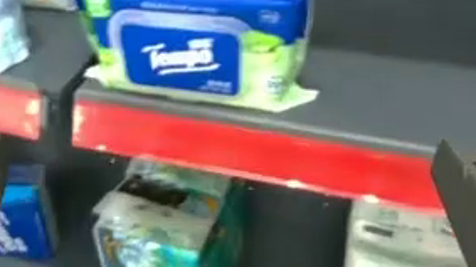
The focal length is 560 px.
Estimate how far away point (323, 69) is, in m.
0.491
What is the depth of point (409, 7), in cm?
58.0
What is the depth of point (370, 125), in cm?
42.3
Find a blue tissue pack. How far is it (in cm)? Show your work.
Pixel: (199, 29)
Edges: (88, 32), (306, 43)
Apparent size = √((306 − 88)² + (43 − 32)²) = 218 px
Physical size ≈ 16.8 cm
Distance = focal length × physical size ÷ apparent size = 560 × 16.8 ÷ 218 = 43.2 cm
